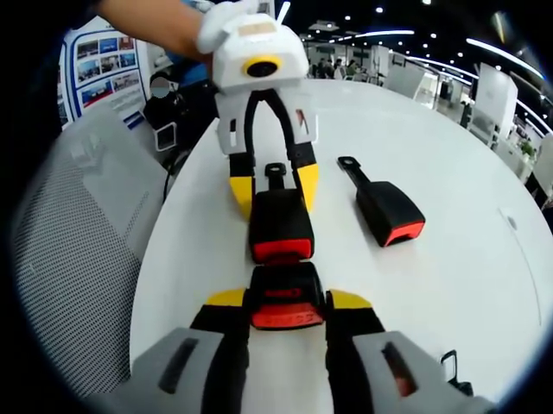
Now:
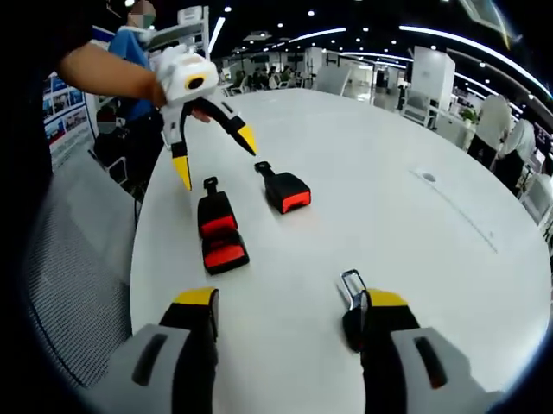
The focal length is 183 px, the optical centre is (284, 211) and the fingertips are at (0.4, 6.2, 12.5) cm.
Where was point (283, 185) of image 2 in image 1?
[390, 205]
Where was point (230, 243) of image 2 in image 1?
[304, 301]
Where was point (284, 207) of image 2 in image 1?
[390, 238]
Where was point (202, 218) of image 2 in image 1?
[257, 231]
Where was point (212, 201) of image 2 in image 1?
[277, 207]
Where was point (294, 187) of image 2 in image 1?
[405, 211]
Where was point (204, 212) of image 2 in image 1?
[264, 223]
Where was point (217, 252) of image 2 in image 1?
[281, 311]
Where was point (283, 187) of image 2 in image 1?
[390, 209]
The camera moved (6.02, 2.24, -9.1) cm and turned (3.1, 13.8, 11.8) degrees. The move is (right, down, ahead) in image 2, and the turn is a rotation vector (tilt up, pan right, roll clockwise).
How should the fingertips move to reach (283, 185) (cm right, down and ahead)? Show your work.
Same point in image 1: (390, 205)
Lens distortion: too large to triangulate
Depth by eye ≈ 26.4 cm
Right of the camera ≈ 0.0 cm
Down from the camera ≈ -3.7 cm
From the fingertips = (right, down, depth) - fingertips = (0.0, -3.7, 26.4) - (0.4, 6.2, 12.5) = (-0.4, -9.9, 13.9) cm
Between the fingers? no
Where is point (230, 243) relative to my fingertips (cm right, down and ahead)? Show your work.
Same point in image 1: (304, 301)
Lens distortion: small
Corrected for the turn = (304, 301) rotated by (-3.1, -13.8, -11.8) degrees = (279, 311)
Shift in y = 311 - 243 = 68 px
Pixels from centre = 311 - 211 = 100 px
Depth = (focal length × move down - pixels from centre × move ahead) / shift = (183 × 2.24 - 100 × (-9.1)) / 68 = (409.92 - (-910)) / 68 = 1319.92 / 68 = 19.4 cm
Right of the camera ≈ -5.9 cm
Down from the camera ≈ 3.6 cm
From the fingertips = (right, down, depth) - fingertips = (-5.9, 3.6, 19.4) - (0.4, 6.2, 12.5) = (-6.3, -2.6, 6.9) cm
Between the fingers? no
